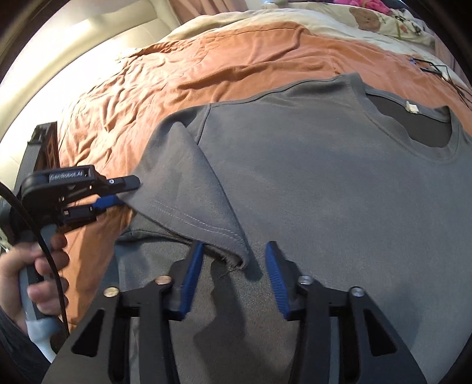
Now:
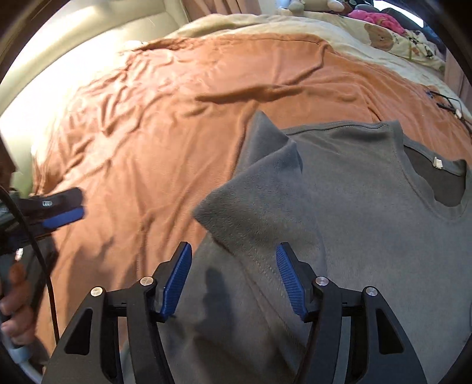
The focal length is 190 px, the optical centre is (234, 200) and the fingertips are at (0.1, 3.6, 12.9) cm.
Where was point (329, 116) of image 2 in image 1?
[291, 83]
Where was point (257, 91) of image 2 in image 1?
[227, 73]
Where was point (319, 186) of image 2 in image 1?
[272, 133]
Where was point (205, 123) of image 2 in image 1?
[186, 106]
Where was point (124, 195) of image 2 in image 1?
[119, 171]
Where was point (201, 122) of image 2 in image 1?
[182, 106]
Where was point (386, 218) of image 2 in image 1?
[349, 154]
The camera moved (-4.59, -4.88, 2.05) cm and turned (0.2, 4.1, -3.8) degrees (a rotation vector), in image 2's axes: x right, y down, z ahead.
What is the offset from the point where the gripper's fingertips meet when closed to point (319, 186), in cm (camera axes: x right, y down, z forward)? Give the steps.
Match in image 1: (272, 133)
Lens distortion: small
Corrected for the turn = (272, 133) rotated by (-0.2, -4.1, 3.8) degrees = (262, 137)
Disparity in x = 262 − 319 = -57 px
Pixels from centre = 262 − 234 = 28 px
Depth = (focal length × move right − pixels from centre × move ahead) ÷ disparity = (190 × (-4.59) − 28 × 2.05) ÷ (-57) = (-872.1 − 57.4) ÷ (-57) = -929.5 ÷ (-57) = 16.3 cm
Right of the camera ≈ 7.9 cm
Down from the camera ≈ -1.3 cm
From the fingertips = (right, down, depth) − fingertips = (7.9, -1.3, 16.3) − (0.1, 3.6, 12.9) = (7.8, -4.9, 3.4) cm
Between the fingers? no
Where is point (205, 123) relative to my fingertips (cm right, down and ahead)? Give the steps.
Match in image 1: (186, 106)
Lens distortion: too large to triangulate
Depth ≈ 23.8 cm
Right of the camera ≈ -3.8 cm
Down from the camera ≈ -10.2 cm
From the fingertips = (right, down, depth) − fingertips = (-3.8, -10.2, 23.8) − (0.1, 3.6, 12.9) = (-3.9, -13.8, 10.9) cm
Between the fingers? no
